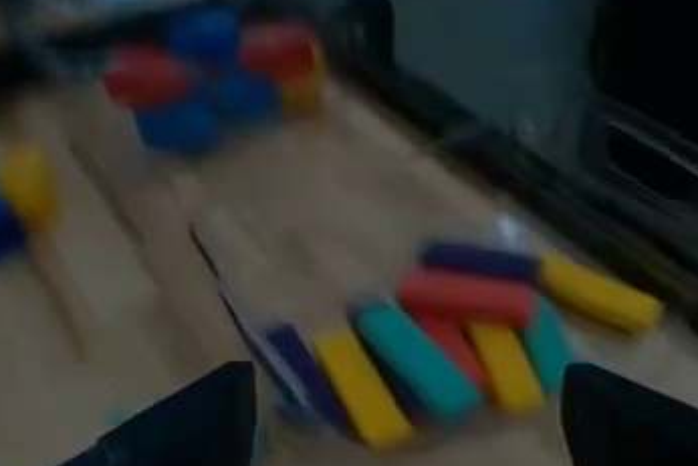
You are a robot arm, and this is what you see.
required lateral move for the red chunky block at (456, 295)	Right
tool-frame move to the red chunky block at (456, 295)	Right by 4.8 cm, then down by 8.5 cm, then forward by 24.7 cm
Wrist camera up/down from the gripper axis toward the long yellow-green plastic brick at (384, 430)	Down
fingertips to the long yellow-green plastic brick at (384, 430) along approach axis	18.2 cm
